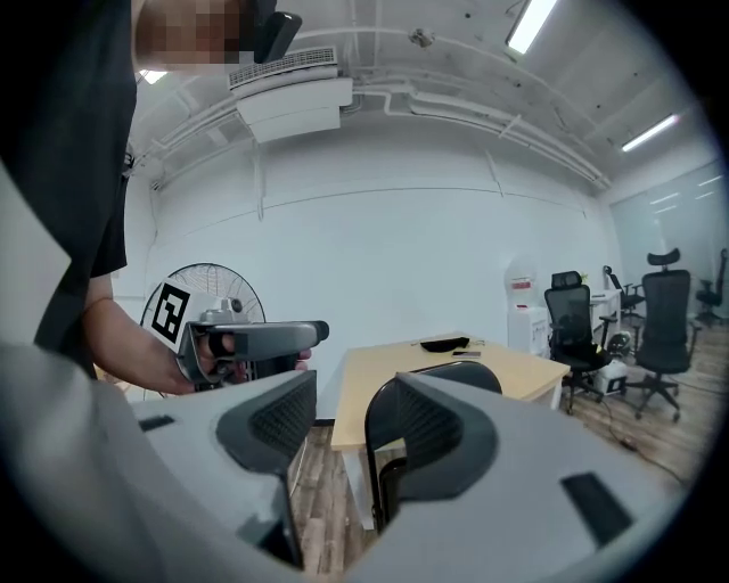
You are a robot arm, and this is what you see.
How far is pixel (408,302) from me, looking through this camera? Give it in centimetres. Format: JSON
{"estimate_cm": 145.5}
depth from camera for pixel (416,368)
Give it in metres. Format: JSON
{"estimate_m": 0.884}
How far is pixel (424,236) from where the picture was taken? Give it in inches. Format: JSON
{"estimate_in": 58.3}
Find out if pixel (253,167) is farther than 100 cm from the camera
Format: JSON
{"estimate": true}
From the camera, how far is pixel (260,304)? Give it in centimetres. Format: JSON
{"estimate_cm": 111.5}
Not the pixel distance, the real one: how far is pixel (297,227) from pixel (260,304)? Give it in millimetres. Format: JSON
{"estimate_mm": 789}
